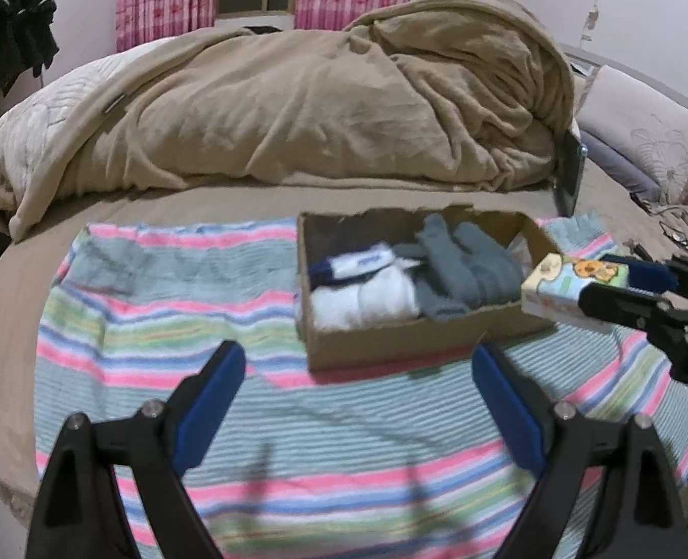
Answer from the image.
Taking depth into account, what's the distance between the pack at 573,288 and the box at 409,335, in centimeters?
11.3cm

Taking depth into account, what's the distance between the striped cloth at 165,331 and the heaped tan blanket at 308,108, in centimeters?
35.3cm

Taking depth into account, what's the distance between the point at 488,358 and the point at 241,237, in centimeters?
28.1cm

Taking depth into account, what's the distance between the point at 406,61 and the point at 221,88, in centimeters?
33.4cm

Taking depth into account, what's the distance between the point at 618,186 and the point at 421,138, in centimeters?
95.5cm

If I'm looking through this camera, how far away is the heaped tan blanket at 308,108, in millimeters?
403mm

